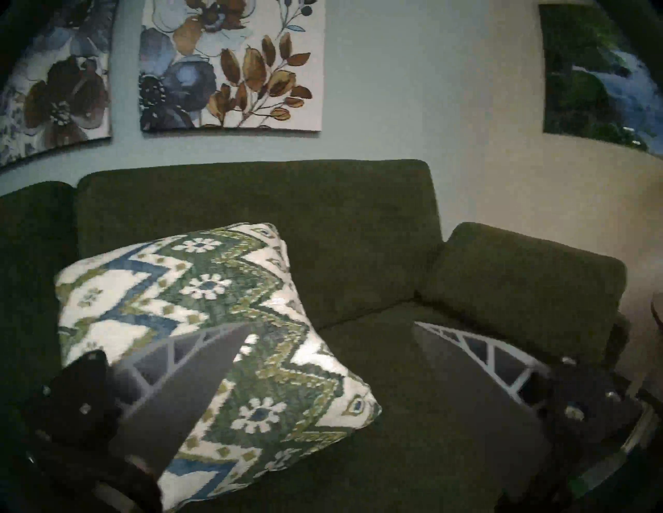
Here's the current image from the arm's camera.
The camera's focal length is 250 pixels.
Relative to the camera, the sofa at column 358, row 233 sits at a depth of 66.6cm.
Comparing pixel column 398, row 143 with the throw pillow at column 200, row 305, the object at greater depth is pixel column 398, row 143.
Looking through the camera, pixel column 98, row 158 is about 63.2cm away.
